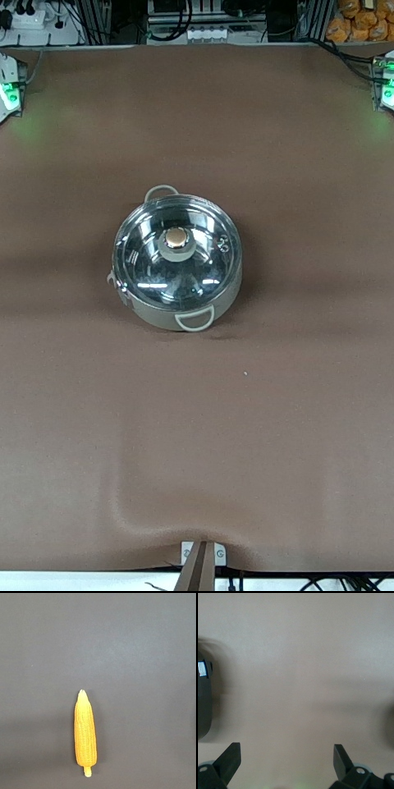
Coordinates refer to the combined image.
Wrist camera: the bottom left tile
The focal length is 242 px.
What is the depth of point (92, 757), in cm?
55.7
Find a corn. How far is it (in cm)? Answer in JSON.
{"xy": [85, 733], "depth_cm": 54.7}
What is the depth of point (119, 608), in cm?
53.6
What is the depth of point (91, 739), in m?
0.549
